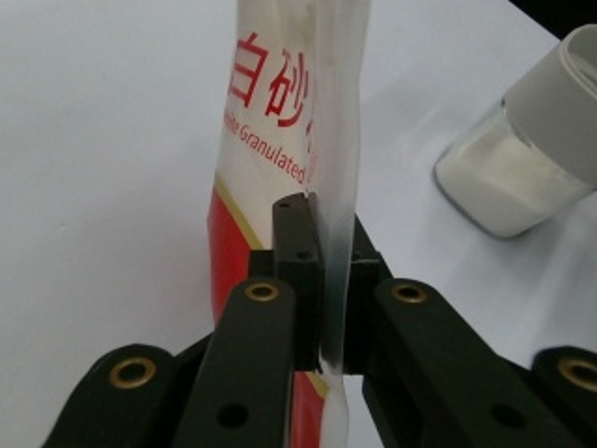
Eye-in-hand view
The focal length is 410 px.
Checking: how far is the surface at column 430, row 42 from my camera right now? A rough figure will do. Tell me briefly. Maybe 37 cm.
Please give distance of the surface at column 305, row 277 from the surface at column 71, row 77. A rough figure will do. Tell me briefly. The distance is about 21 cm.
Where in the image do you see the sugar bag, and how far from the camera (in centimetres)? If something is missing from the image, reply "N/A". column 284, row 140, 12 cm
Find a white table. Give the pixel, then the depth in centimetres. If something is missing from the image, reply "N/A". column 41, row 187, 19 cm
